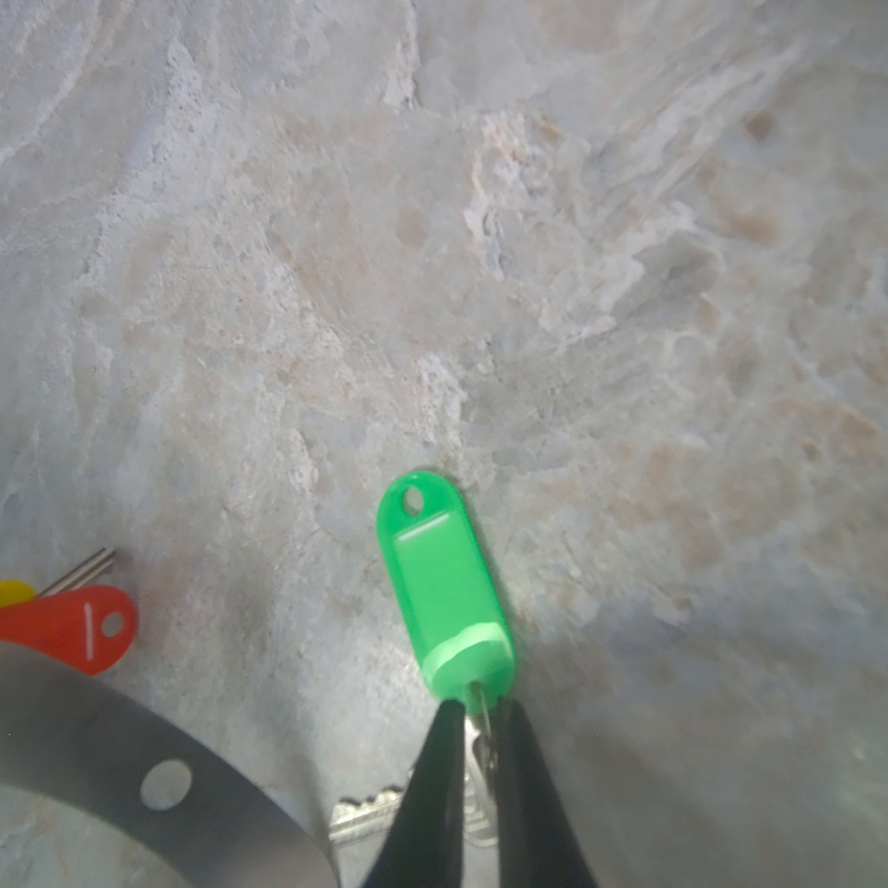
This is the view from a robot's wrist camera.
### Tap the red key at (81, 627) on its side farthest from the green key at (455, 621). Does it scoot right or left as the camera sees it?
Right

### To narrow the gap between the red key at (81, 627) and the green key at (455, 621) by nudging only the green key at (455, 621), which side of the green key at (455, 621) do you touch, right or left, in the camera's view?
Right

